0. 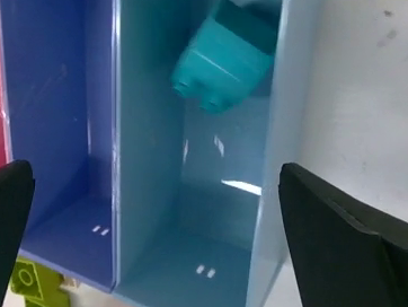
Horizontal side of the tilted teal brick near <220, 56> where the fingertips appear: left
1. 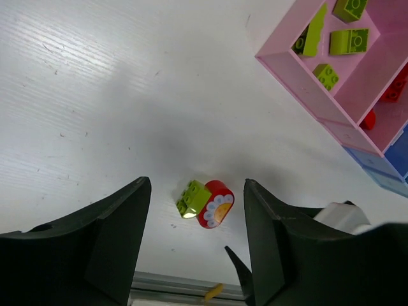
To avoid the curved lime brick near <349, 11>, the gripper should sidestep left.
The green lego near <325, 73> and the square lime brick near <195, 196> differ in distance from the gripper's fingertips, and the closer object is the square lime brick.
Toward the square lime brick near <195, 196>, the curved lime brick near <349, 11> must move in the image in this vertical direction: down.
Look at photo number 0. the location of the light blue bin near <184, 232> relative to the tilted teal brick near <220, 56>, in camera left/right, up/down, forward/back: 1 cm to the left, 10 cm down and 9 cm forward
